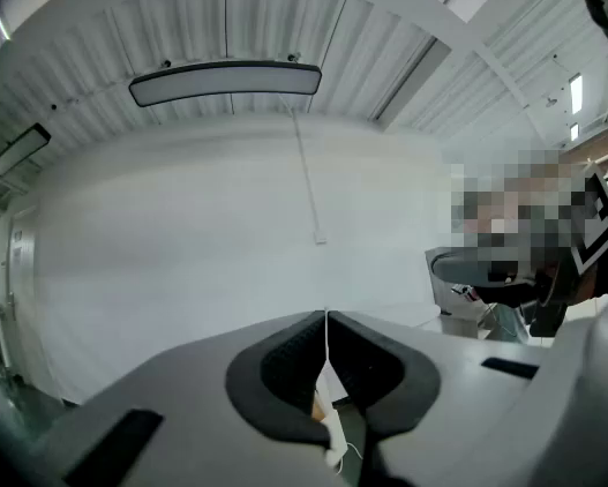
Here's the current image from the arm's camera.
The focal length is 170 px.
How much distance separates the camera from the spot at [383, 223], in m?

1.431 metres from the camera.

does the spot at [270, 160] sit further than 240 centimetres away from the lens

No.

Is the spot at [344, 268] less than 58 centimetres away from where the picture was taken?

No.

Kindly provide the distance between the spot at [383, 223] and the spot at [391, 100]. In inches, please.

Just about 56.5 inches.

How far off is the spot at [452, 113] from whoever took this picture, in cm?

Around 149.4 centimetres.

